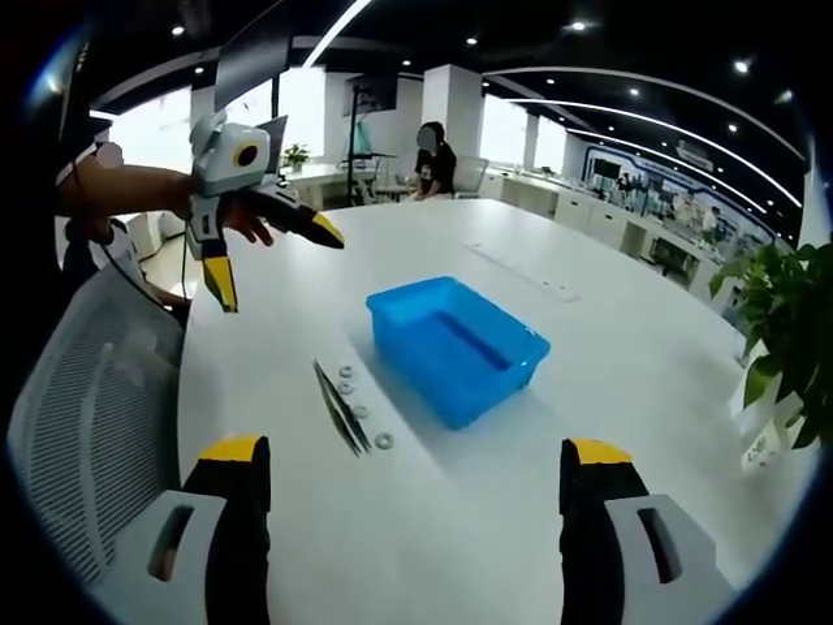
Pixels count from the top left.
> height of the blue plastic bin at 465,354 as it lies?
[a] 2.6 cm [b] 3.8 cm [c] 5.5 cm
[c] 5.5 cm
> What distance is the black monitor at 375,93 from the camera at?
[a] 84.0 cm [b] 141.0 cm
[b] 141.0 cm
